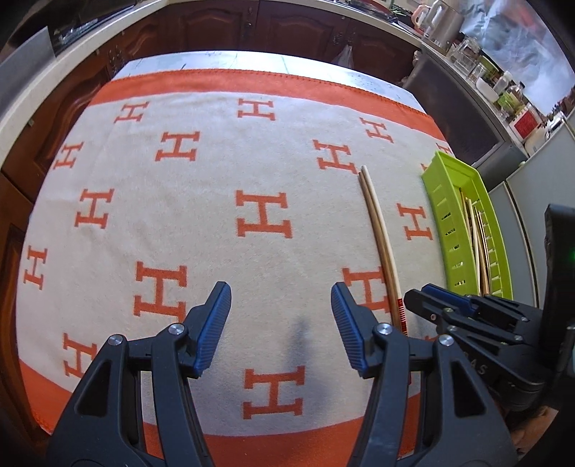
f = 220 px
Please report the distance between the lens and the green tray.
=> 20.7 cm
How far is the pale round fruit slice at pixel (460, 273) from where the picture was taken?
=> I don't see a pale round fruit slice.
If you measured from the camera, would the spot at pixel (311, 392) or the spot at pixel (233, 119) be closer?
=> The spot at pixel (311, 392)
What distance is the orange-bordered cloth at pixel (179, 223) from the camera at?
=> 17.5 cm
